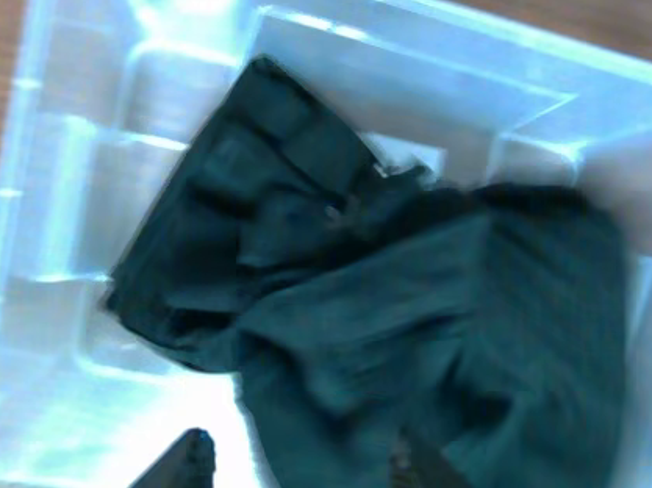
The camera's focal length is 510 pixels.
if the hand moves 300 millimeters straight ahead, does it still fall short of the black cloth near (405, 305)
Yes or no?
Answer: No.
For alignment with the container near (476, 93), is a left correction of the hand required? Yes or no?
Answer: No.
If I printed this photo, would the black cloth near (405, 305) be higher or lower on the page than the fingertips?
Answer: In the photo, the black cloth near (405, 305) appears higher than the fingertips.
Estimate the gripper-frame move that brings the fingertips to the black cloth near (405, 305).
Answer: It's 6.5 centimeters to the right, 7.0 centimeters down and 17.7 centimeters forward in the gripper's frame.
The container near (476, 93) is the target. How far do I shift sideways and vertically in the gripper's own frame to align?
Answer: The sideways and vertical offset from the gripper's axis to the container near (476, 93) is 12.0 centimeters to the right and 3.3 centimeters up.
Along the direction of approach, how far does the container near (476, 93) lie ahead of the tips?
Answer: 27.4 centimeters ahead.
